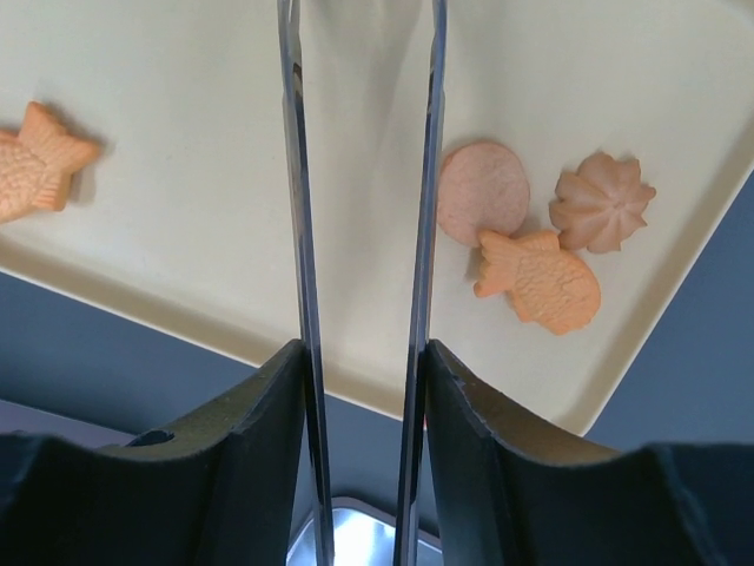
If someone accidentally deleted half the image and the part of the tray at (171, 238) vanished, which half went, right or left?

left

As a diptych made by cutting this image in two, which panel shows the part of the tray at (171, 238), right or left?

left

